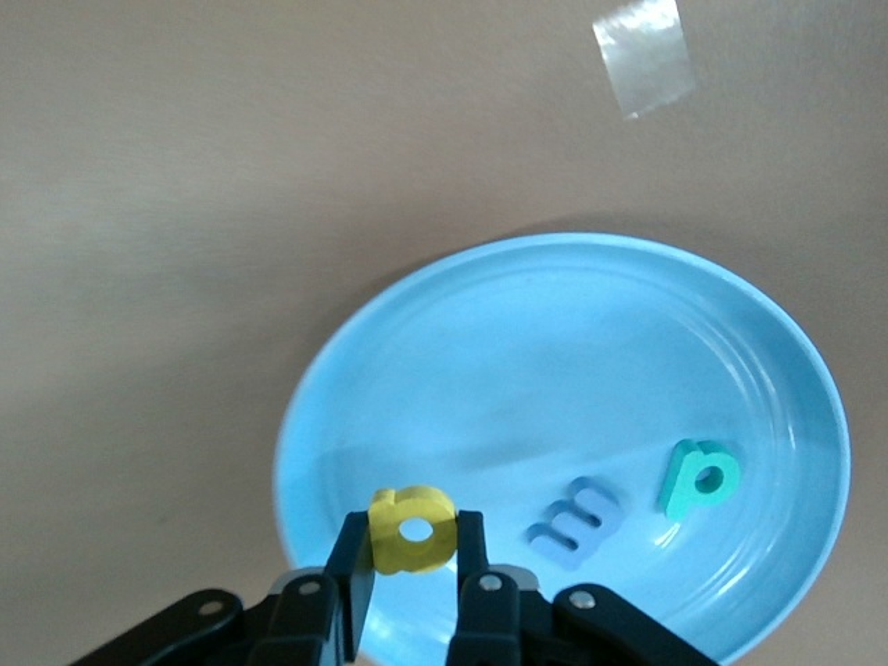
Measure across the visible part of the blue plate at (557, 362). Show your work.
Actual span ≈ 18.4 cm
Edge pixels: (311, 367), (848, 490)
Apparent span = √((848 - 311)² + (490 - 367)²) = 551 px
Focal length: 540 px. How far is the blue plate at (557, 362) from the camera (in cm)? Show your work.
Depth = focal length · actual span / apparent span = 540 · 18.4 / 551 = 18.0 cm
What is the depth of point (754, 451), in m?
0.196
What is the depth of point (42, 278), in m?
0.190
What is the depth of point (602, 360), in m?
0.188
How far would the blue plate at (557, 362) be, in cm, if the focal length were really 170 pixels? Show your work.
Depth = focal length · actual span / apparent span = 170 · 18.4 / 551 = 5.7 cm
